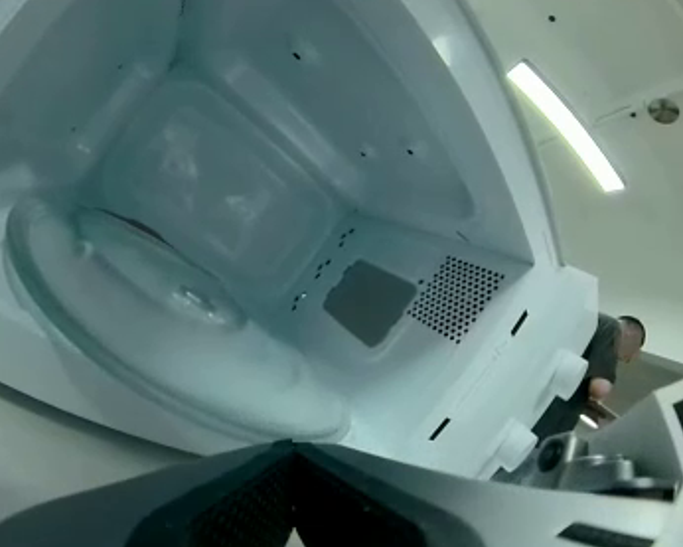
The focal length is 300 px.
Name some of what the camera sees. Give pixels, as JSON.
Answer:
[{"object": "glass turntable plate", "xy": [149, 275]}]

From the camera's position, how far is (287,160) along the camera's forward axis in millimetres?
345

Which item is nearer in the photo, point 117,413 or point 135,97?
point 117,413

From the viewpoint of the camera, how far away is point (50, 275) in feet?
0.29

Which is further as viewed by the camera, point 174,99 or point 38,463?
point 174,99

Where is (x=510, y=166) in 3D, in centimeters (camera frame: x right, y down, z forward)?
(9.3, -5.8, 15.4)

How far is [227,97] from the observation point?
0.28 metres

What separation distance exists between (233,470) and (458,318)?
19.3cm

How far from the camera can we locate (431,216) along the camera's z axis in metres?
0.27

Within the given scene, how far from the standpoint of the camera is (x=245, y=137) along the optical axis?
31.3cm

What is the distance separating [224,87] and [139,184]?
0.14 m

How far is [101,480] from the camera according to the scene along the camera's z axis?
80 mm

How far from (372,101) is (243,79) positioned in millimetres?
141

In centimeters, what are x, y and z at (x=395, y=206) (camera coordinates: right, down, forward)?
(5.7, -7.0, 31.0)

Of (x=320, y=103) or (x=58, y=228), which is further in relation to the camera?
(x=320, y=103)

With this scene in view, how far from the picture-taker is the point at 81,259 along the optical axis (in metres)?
0.12

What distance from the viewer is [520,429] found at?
21.5 cm

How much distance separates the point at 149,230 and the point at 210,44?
199mm
